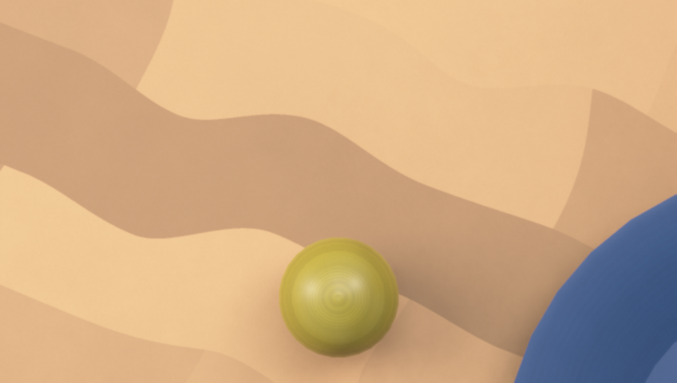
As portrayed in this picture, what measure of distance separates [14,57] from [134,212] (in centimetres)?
6.2

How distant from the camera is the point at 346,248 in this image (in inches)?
18.76

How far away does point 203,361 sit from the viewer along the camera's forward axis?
1.652ft

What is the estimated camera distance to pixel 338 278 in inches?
18.47

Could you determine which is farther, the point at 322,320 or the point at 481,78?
the point at 481,78

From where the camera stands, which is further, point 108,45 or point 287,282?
point 108,45

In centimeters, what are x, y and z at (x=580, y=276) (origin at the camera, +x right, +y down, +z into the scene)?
(7.3, 2.6, 48.7)

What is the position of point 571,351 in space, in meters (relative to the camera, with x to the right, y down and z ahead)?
(0.070, 0.048, 0.489)

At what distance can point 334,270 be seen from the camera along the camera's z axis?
0.470 m

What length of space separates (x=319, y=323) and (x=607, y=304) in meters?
0.089

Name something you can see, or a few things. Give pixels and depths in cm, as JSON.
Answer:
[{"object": "ball", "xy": [338, 297], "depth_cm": 46.8}]

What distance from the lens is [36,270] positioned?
506 mm

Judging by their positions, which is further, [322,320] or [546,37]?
[546,37]

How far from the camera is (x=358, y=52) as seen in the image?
0.509 meters

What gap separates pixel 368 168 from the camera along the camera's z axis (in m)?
0.507

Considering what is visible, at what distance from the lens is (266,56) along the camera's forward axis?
50.9 cm

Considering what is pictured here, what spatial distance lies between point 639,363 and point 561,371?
0.026 meters

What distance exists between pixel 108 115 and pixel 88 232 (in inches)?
1.47
